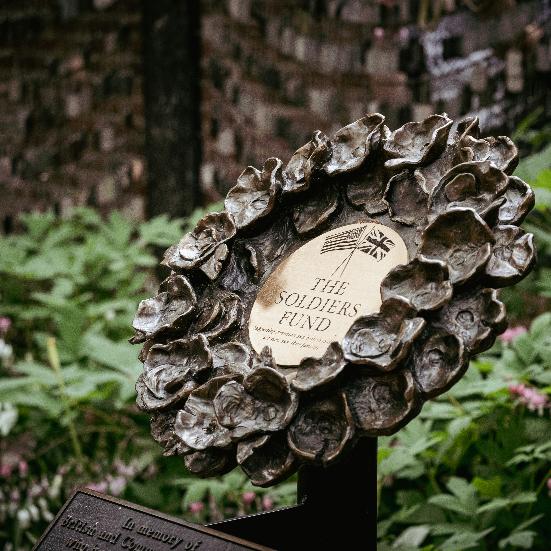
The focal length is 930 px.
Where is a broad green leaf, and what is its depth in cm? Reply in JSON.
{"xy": [450, 503], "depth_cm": 114.1}
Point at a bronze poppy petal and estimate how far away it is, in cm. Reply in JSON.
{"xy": [458, 243], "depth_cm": 83.3}
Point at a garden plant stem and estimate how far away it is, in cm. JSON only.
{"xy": [64, 396], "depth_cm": 148.4}
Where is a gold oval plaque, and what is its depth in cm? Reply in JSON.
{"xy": [323, 291], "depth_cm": 92.1}
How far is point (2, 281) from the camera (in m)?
1.94
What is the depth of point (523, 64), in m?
1.88
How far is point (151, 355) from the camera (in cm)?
91.8
